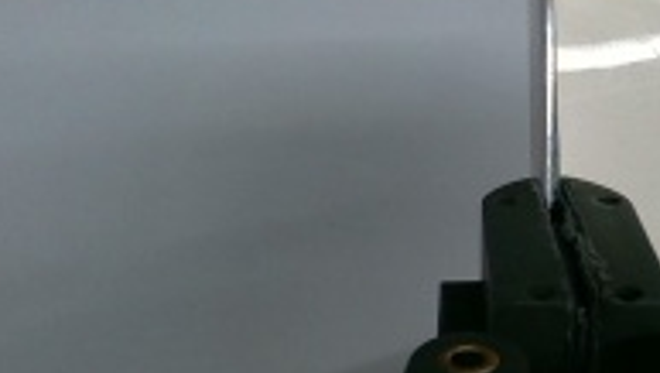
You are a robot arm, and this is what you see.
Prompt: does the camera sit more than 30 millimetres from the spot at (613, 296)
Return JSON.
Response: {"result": true}

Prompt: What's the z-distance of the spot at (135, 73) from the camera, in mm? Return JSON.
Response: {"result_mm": 253}

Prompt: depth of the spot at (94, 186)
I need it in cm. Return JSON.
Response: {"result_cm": 23}

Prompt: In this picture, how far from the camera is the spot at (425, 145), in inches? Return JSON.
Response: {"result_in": 11}

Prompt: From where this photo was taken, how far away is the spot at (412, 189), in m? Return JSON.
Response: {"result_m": 0.26}

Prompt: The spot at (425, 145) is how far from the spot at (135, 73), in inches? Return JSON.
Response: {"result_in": 4}

